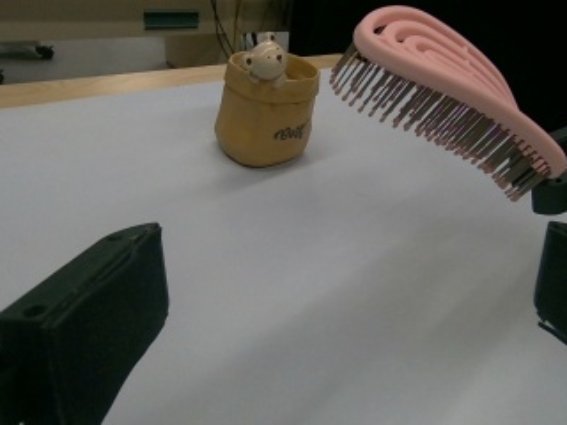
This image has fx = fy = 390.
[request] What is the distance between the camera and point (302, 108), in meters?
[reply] 0.317 m
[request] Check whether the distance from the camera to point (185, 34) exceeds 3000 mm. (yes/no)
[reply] no
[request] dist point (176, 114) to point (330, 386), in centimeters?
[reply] 29.9 cm
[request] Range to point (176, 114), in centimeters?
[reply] 38.8 cm
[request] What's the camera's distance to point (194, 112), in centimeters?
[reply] 39.6 cm
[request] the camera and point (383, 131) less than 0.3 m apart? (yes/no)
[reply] no
